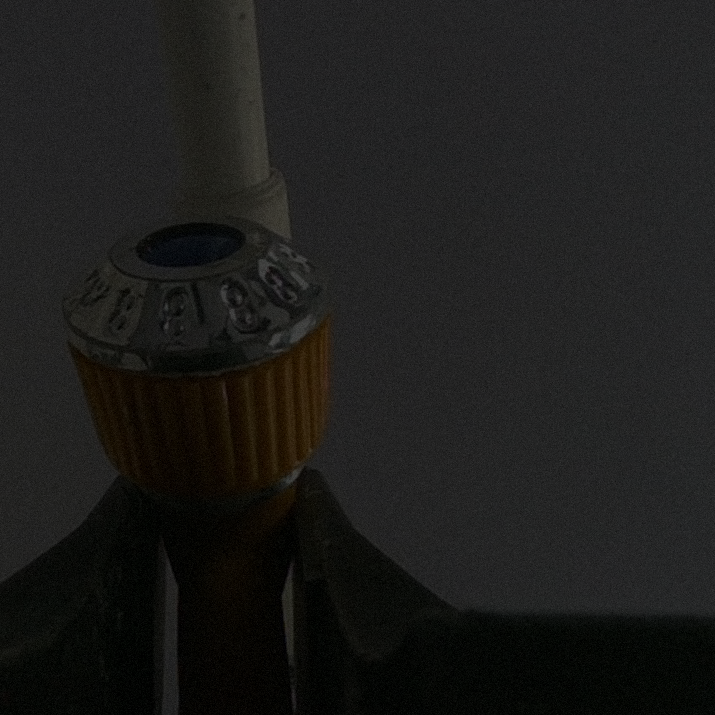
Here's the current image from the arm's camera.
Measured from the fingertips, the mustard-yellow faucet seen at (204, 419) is 2.2 inches away.
